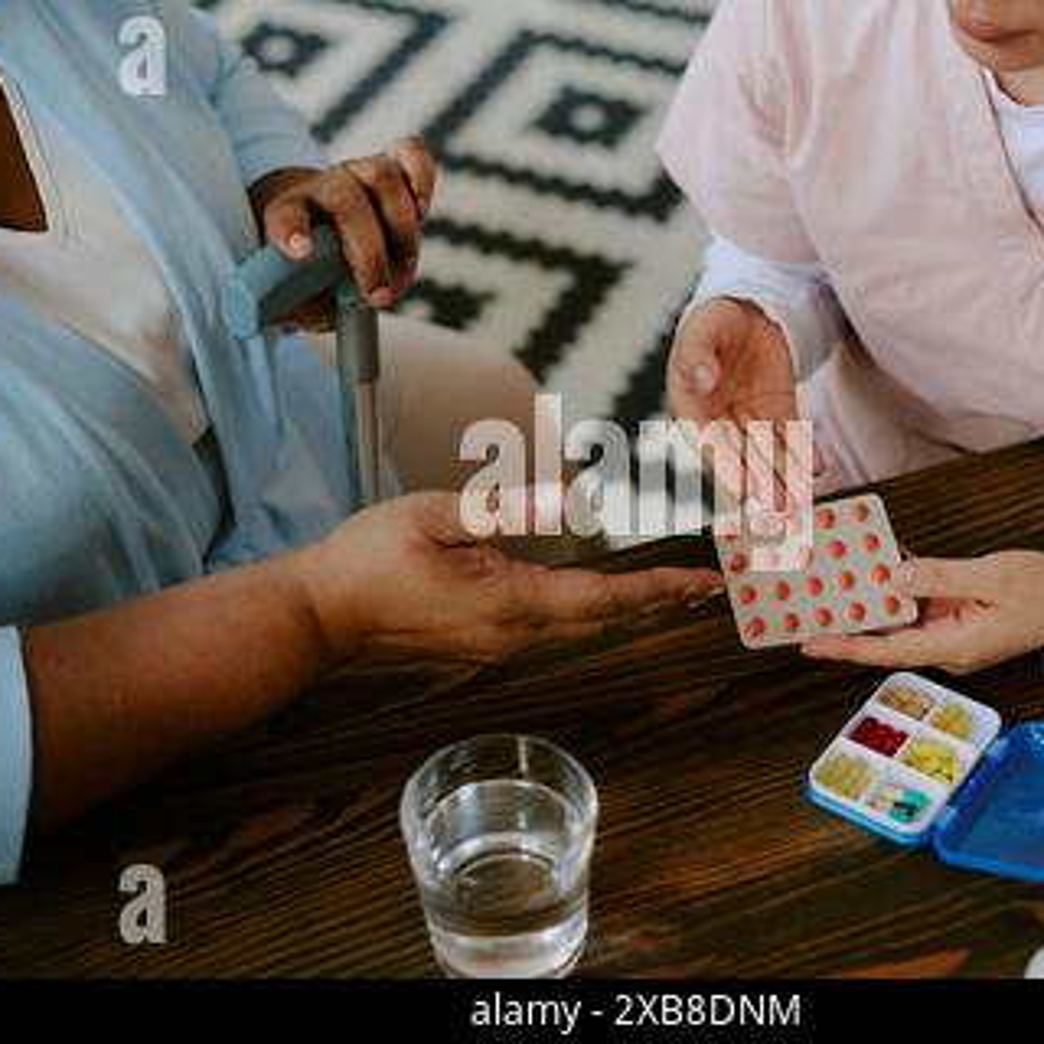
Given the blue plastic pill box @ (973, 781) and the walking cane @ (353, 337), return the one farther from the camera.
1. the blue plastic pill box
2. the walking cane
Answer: 2. the walking cane
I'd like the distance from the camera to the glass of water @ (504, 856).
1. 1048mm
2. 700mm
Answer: 1. 1048mm
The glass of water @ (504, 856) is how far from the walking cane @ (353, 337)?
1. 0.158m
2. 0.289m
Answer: 2. 0.289m
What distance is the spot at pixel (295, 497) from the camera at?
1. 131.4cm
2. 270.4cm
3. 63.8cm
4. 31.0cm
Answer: 1. 131.4cm
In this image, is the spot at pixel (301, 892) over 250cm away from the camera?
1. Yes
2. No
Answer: 2. No
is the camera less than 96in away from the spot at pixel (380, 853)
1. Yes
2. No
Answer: 1. Yes
